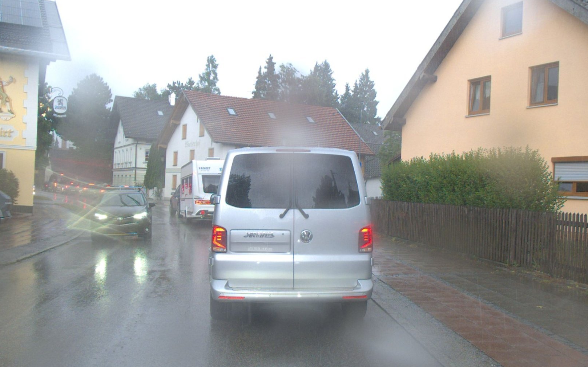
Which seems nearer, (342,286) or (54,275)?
(342,286)

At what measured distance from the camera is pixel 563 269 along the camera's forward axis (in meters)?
9.46

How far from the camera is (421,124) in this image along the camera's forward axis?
22399 mm

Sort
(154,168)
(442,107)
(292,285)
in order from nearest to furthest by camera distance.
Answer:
(292,285) < (442,107) < (154,168)

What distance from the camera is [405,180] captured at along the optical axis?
1680 centimetres

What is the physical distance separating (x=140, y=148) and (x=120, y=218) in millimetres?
53994

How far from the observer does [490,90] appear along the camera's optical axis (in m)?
19.4

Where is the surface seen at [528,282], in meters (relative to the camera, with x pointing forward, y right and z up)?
(9.18, 3.67, -1.48)

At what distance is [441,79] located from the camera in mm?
21422

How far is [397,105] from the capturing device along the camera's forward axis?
22.7m

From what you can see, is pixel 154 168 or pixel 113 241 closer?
pixel 113 241

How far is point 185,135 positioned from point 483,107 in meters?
34.0

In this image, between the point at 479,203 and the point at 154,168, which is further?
the point at 154,168

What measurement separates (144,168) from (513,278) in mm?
64260

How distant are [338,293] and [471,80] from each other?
1567cm

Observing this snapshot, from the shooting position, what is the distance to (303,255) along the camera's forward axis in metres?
6.22

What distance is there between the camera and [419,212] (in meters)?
15.4

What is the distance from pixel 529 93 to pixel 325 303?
1415 centimetres

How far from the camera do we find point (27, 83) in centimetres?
2590

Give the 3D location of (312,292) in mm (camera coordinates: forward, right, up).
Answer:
(6116, 194, -1085)

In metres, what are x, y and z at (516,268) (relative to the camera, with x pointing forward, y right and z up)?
(10.73, 4.05, -1.48)

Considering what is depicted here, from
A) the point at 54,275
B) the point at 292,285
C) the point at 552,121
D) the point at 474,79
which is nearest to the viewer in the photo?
the point at 292,285

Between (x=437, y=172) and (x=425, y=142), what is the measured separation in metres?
7.73
